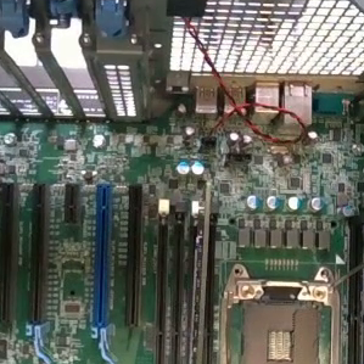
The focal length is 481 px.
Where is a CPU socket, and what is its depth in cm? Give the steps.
Position in the image: (276, 348)
Opposite edges: (221, 344), (339, 344)
Span in the image = 339 - 221 = 118 px
Physical span ≈ 7.8 cm
Distance from the camera = focal length · physical span / span in the image = 481 · 7.8 / 118 = 31.8 cm
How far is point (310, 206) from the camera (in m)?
0.311
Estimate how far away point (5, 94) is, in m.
0.271
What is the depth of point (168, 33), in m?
0.233
